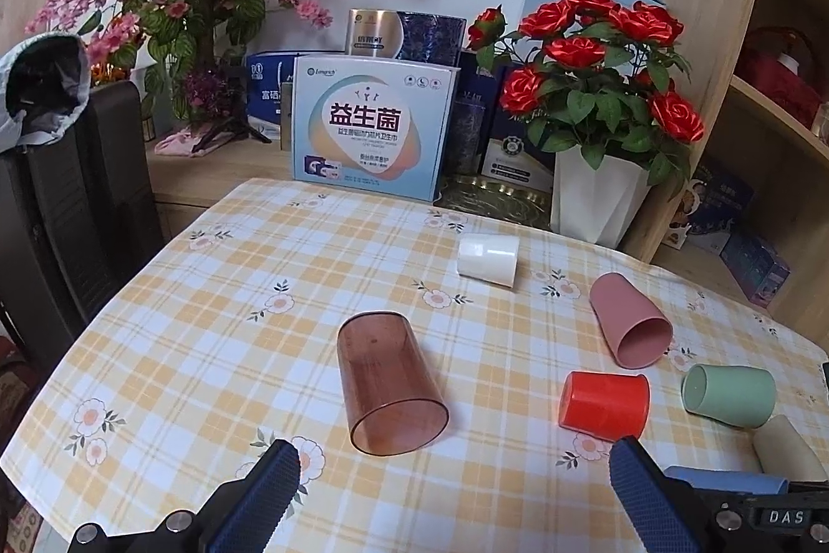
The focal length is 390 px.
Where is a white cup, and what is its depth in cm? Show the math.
Pixel: (487, 257)
Edge pixels: (458, 254), (517, 262)
Apparent size = sqrt((517 - 458)**2 + (262 - 254)**2) = 60 px
True size ~ 6.7 cm
Distance = focal length * true size / apparent size = 390 * 6.7 / 60 = 43.5 cm
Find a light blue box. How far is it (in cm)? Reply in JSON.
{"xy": [369, 122], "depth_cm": 56.6}
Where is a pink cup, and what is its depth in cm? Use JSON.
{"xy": [622, 330], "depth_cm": 37.1}
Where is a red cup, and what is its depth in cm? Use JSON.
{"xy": [605, 406], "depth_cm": 29.3}
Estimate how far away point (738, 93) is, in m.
0.37
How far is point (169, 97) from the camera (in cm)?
67.5
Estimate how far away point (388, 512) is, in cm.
24.9
